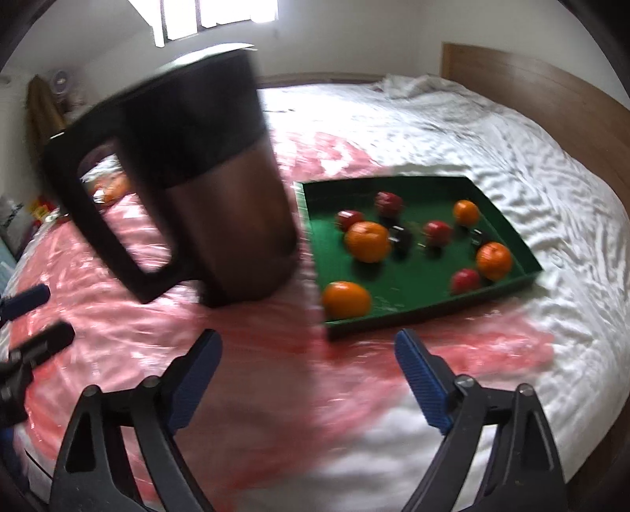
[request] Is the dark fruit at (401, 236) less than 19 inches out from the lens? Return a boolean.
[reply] True
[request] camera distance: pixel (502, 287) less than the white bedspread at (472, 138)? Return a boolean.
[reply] True
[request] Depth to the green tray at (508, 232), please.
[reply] 10.6 inches.
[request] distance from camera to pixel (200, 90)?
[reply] 4.2 inches.
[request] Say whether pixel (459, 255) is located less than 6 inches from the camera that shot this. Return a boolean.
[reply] False
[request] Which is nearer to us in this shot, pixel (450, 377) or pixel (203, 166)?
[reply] Pixel (450, 377).
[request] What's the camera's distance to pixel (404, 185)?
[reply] 13.9 inches.
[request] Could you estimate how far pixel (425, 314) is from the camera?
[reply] 8.0 inches.
